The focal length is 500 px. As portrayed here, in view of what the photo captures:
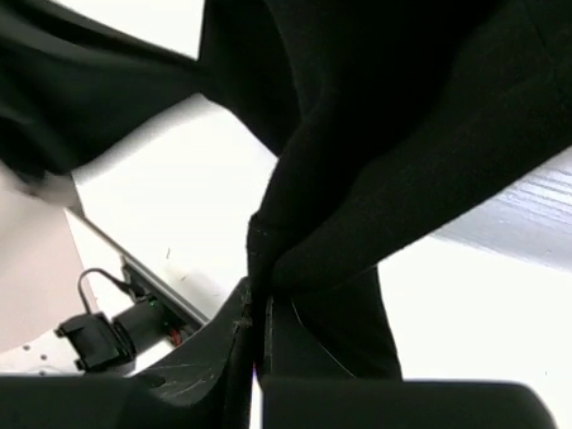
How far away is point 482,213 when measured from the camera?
9.91 inches

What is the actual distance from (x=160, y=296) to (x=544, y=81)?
57.1 centimetres

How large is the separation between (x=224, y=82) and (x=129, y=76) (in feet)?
0.296

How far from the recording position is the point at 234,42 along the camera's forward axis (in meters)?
0.298

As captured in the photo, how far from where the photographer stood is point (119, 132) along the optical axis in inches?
9.71

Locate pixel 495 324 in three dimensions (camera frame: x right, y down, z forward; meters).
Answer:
(0.117, 0.062, 0.276)

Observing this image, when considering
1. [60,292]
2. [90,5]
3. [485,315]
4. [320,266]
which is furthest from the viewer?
[60,292]

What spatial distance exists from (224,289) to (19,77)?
1.125 feet

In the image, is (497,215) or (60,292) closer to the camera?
(497,215)

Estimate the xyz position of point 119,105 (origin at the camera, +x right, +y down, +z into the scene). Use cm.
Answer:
(-8.0, -5.2, 23.7)

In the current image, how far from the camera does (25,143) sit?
22.4cm

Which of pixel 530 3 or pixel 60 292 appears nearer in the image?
pixel 530 3

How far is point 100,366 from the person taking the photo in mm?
582

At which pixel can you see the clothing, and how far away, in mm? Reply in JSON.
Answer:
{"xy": [435, 87], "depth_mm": 200}

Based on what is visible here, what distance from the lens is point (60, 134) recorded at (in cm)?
23.0

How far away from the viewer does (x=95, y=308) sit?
3.093 feet

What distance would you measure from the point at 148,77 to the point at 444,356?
242 mm

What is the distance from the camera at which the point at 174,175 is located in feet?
1.615
